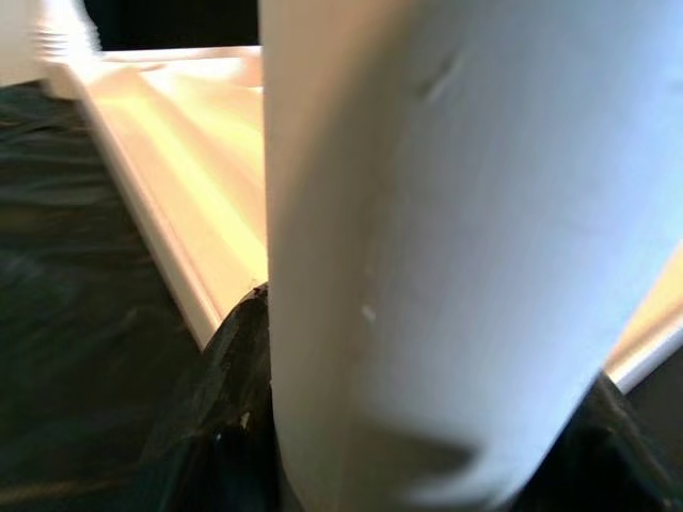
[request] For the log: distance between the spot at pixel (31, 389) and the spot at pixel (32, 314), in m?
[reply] 0.038 metres
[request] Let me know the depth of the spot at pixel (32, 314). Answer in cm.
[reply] 16.6 centimetres
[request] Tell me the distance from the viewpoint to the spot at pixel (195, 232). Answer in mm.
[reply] 205 millimetres
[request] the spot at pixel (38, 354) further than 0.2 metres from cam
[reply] no
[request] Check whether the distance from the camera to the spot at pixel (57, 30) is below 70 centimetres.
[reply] yes
